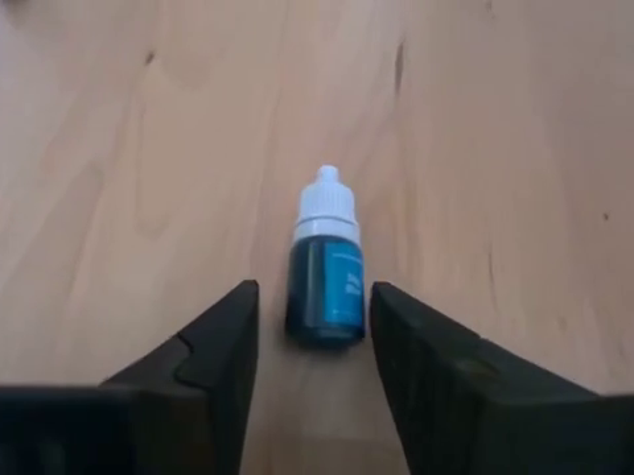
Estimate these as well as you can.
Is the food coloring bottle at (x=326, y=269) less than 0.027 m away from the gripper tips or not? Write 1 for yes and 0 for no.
1
